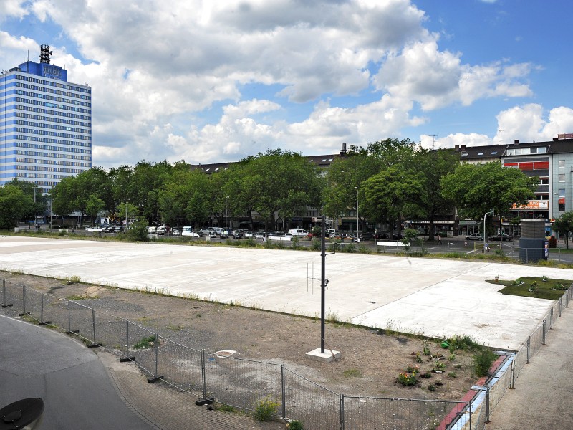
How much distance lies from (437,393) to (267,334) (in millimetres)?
7631

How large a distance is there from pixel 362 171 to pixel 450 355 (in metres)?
64.0

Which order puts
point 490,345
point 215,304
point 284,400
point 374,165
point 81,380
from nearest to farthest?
point 284,400 → point 81,380 → point 490,345 → point 215,304 → point 374,165

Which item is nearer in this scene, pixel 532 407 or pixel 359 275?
pixel 532 407

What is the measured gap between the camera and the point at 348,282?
1209 inches

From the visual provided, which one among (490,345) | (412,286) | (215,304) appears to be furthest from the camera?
(412,286)

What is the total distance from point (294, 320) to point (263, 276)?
526 inches

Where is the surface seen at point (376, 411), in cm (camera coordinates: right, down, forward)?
(220, 480, 1084)

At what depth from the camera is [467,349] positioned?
1574 centimetres

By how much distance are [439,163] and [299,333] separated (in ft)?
214

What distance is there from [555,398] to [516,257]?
40.5 metres

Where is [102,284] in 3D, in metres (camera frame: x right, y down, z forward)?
(-12.51, 4.71, 30.16)

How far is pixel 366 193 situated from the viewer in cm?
7106

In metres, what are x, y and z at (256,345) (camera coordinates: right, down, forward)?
(-1.13, 4.83, 16.44)

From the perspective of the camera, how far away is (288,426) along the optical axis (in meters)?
10.0

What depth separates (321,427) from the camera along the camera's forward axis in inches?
393

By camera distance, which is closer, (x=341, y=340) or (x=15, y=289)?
(x=341, y=340)

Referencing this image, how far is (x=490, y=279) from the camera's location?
103 ft

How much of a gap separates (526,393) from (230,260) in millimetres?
34955

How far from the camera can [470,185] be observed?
6656 cm

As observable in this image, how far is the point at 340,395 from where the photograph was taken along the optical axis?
31.0ft

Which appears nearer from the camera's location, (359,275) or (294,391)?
(294,391)

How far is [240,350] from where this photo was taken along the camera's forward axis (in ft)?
51.4
